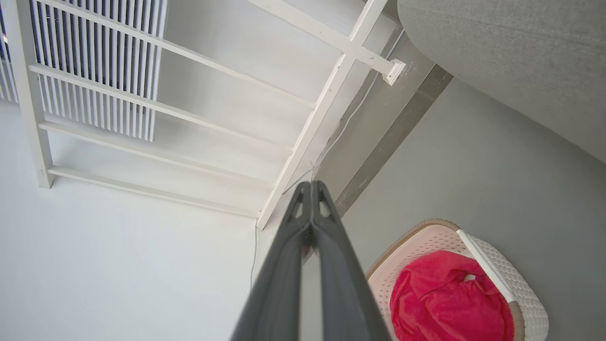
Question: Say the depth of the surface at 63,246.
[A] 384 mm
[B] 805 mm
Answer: B

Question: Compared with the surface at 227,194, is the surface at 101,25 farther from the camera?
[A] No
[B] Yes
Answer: A

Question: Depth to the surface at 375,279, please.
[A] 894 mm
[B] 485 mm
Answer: B

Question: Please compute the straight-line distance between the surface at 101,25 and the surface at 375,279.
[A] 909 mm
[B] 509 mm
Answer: A

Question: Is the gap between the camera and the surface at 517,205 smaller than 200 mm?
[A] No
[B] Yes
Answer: A

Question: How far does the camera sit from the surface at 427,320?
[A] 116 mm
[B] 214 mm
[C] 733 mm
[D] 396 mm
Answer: D

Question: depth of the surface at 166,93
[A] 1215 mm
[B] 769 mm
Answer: B

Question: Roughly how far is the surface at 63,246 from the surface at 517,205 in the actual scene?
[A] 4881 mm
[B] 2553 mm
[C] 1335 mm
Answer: C

